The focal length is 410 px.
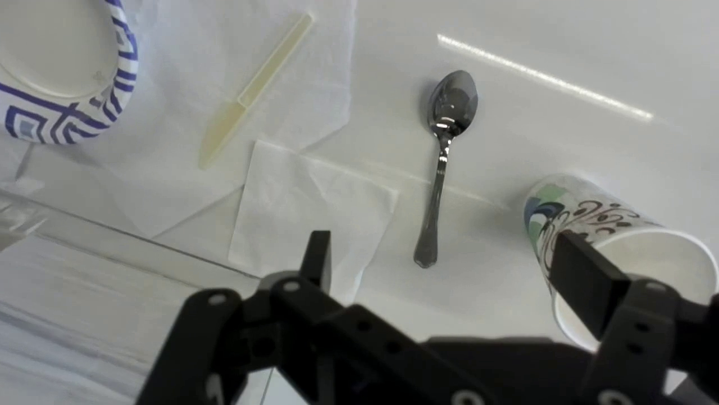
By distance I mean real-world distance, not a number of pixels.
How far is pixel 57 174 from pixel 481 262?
376mm

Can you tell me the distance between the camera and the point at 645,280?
118mm

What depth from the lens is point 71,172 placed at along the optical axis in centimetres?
35.3

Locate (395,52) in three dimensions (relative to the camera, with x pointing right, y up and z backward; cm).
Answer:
(2.3, 10.8, -29.5)

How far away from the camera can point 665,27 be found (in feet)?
0.909

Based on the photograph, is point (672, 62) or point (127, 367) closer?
point (672, 62)

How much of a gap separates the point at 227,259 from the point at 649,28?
1.226ft

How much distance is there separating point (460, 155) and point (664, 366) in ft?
0.836

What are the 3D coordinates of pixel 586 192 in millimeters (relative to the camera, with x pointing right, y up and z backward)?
(151, 8, -280)

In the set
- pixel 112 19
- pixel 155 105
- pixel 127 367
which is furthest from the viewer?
pixel 127 367

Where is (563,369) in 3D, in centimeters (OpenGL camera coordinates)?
(4.2, -3.5, -8.6)

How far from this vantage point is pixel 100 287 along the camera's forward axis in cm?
38.4

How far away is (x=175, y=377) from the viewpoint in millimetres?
82

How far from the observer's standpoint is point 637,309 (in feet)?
0.322

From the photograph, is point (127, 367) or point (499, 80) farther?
point (127, 367)

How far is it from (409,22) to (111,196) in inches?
11.37

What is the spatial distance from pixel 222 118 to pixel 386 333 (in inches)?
10.96

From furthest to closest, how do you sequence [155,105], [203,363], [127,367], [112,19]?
[127,367]
[155,105]
[112,19]
[203,363]

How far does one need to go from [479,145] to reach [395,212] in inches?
3.43

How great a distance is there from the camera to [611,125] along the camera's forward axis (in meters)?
0.306

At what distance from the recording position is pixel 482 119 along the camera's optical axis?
31.1cm

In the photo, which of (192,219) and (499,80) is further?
(192,219)

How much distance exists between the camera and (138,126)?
33.1cm
